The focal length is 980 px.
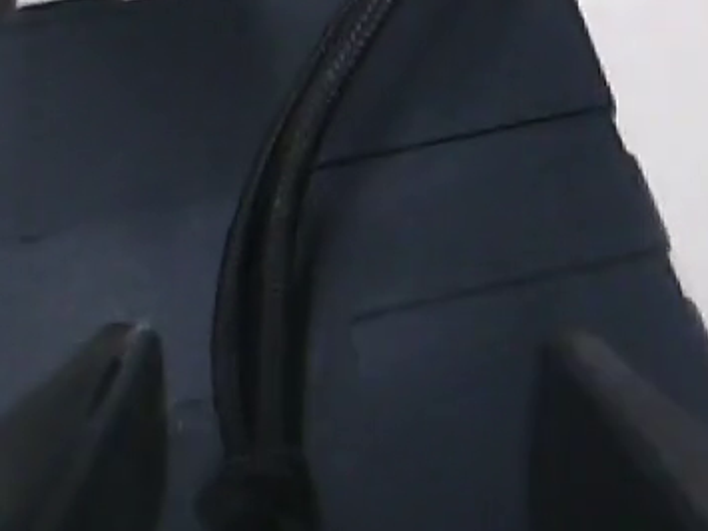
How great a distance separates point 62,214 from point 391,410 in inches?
3.40

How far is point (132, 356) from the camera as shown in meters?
0.105

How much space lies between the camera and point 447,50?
23.7cm

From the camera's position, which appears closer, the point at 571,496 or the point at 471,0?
the point at 571,496

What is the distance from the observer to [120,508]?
103 millimetres

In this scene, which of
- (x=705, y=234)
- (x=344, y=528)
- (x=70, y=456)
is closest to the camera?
(x=70, y=456)

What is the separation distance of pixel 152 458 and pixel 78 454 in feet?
0.095

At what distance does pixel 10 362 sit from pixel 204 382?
42 mm

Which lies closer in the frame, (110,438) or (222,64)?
(110,438)

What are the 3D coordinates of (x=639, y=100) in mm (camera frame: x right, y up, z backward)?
(90, 52, -306)

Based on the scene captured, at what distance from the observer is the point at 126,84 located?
0.234 metres

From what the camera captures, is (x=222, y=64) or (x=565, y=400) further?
(x=222, y=64)

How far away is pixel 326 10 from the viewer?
0.240m

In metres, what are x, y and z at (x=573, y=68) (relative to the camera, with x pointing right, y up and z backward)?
(0.053, 0.048, -0.235)

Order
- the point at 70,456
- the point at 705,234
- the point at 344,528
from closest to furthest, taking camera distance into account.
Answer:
the point at 70,456, the point at 344,528, the point at 705,234

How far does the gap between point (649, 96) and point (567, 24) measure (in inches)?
3.13

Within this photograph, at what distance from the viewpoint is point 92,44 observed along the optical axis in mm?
237

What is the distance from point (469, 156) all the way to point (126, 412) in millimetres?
142

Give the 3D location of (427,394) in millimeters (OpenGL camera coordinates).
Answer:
(16, -27, -211)

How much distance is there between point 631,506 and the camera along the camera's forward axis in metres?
0.088

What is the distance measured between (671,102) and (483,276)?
0.124 meters

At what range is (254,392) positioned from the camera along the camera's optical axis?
198mm

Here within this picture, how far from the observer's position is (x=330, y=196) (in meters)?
0.225
